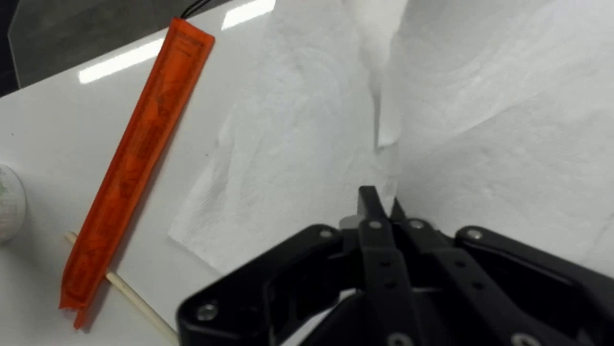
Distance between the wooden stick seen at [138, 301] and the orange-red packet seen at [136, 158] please Approximately 9.7 cm.
